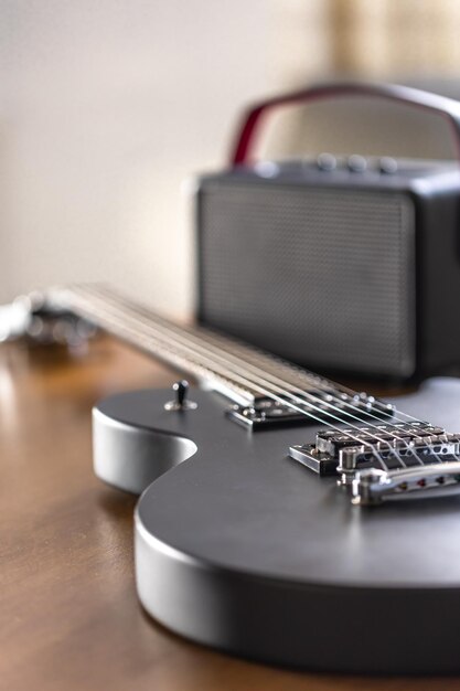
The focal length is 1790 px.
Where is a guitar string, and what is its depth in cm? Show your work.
Location: (292, 396)
Edges: (100, 297), (438, 459)
Size in the image = √((438 − 100)² + (459 − 297)²) = 375 px
Actual size ≈ 25.7 cm
Depth = focal length × actual size ÷ size in the image = 1790 × 25.7 ÷ 375 = 122.7 cm
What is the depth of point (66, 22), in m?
1.842
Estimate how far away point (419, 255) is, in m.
1.297
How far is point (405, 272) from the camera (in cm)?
130.5
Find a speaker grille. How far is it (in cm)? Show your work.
Location: (311, 272)
Edges: (201, 223), (413, 318)
Size in the image = √((413 − 201)² + (318 − 223)²) = 232 px
Actual size ≈ 17.9 cm
Depth = focal length × actual size ÷ size in the image = 1790 × 17.9 ÷ 232 = 138.1 cm
